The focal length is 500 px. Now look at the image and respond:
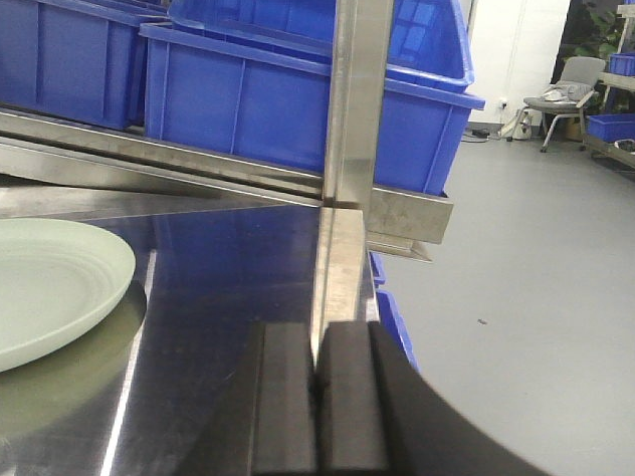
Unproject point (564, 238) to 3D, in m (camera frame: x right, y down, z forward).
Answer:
(1.301, 0.002, 2.649)

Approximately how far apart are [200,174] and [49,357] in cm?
38.1

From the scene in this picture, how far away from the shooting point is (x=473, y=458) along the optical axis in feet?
0.224

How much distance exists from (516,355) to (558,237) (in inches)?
47.19

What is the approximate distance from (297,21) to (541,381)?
131.3 centimetres

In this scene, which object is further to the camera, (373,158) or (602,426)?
(602,426)

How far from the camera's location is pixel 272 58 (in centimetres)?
65.1

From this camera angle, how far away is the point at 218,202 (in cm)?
66.1

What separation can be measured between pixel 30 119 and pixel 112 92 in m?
0.133

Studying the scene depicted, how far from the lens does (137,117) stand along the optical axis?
0.789m

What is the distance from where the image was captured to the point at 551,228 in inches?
109.21

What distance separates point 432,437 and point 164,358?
0.322 metres

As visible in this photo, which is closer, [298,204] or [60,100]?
[298,204]

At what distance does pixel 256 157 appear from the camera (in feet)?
2.357

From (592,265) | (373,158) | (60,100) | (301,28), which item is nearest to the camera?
(373,158)

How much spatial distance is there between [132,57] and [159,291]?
0.447 meters

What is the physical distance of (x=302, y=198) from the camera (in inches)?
27.05

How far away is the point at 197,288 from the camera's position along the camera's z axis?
45.0 cm

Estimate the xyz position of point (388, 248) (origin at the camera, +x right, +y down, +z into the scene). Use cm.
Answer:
(10.7, 1.6, 75.2)

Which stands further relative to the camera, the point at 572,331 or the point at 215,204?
the point at 572,331

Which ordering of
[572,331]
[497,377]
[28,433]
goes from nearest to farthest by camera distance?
[28,433], [497,377], [572,331]

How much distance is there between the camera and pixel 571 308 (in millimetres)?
2011

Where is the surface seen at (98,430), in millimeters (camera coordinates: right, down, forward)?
(-130, 115, 302)
